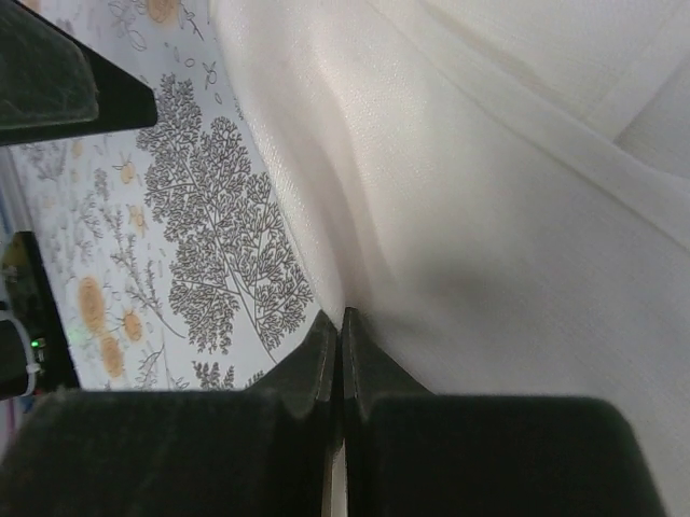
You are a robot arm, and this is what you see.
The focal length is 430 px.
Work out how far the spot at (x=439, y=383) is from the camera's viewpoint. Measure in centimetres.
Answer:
13.5cm
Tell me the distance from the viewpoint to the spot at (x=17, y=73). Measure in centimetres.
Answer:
12.5cm
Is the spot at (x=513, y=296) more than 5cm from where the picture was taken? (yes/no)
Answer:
yes
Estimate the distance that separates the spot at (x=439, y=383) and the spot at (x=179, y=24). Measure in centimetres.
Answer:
20.5cm
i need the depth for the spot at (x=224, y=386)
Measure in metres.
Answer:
0.212m
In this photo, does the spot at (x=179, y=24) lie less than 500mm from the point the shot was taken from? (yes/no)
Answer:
yes
